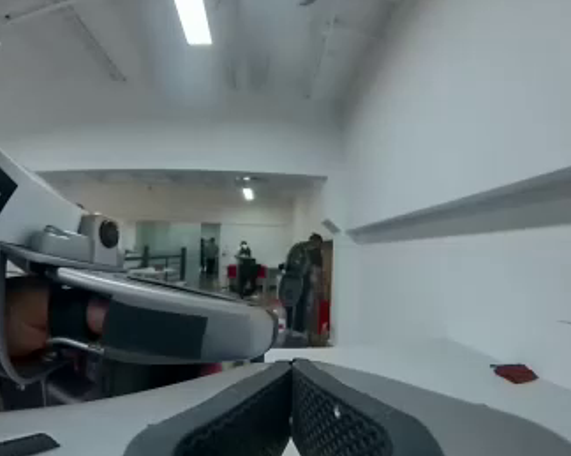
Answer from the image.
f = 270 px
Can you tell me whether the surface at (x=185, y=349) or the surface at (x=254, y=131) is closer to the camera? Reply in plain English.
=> When the surface at (x=185, y=349) and the surface at (x=254, y=131) are compared by distance to the camera, the closer is the surface at (x=185, y=349).
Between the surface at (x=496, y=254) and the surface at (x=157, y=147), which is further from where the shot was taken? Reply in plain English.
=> Between the surface at (x=157, y=147) and the surface at (x=496, y=254), the more distant from the lens is the surface at (x=157, y=147).
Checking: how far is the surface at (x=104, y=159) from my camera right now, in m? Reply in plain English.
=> From the viewpoint of this photo, the surface at (x=104, y=159) is 2.70 meters away.
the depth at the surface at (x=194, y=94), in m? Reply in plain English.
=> The z-distance from the camera to the surface at (x=194, y=94) is 2.86 meters.
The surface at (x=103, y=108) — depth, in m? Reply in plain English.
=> The camera sees the surface at (x=103, y=108) at a depth of 2.73 meters.
